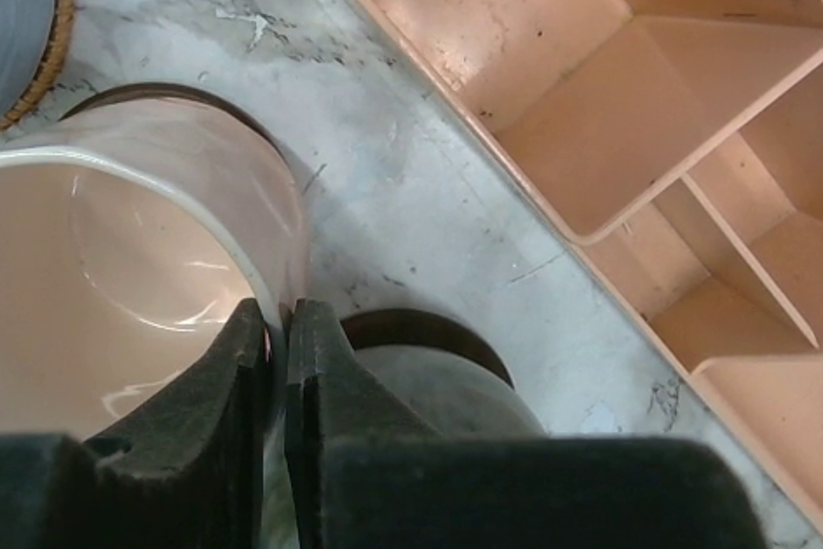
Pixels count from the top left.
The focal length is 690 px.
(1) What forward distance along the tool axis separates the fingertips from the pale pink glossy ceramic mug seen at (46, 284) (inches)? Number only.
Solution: 1.1
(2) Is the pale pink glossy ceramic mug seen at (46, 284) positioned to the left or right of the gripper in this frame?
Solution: left
